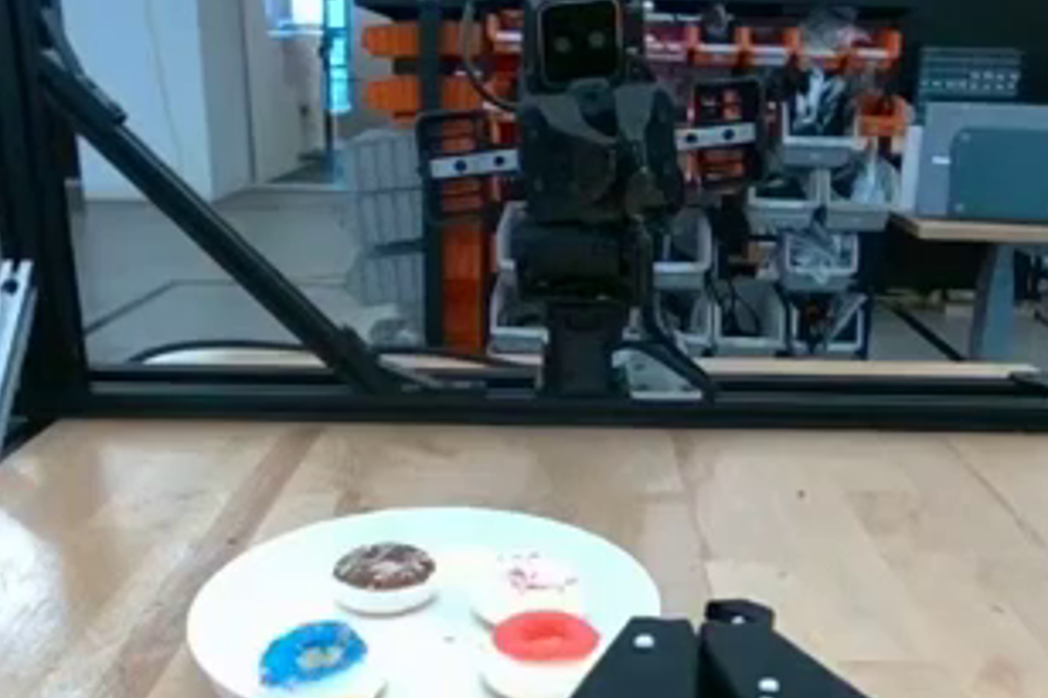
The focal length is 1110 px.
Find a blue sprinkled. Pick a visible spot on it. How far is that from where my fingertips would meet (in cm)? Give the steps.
Where the fingertips would meet: pixel (687, 641), depth: about 10.9 cm
Blue sprinkled: pixel (318, 652), depth: about 42.4 cm
Forward = object depth - fingertip depth = 42.4 - 10.9 = 31.5 cm
Right of the fingertips: about -11.1 cm
Down from the fingertips: about 5.8 cm
Distance = sqrt(forward^2 + right^2 + down^2) = sqrt(31.5^2 + (-11.1)^2 + 5.8^2) = 33.9 cm
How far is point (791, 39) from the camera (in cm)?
213.2
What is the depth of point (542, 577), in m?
0.482
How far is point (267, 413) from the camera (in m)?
0.750
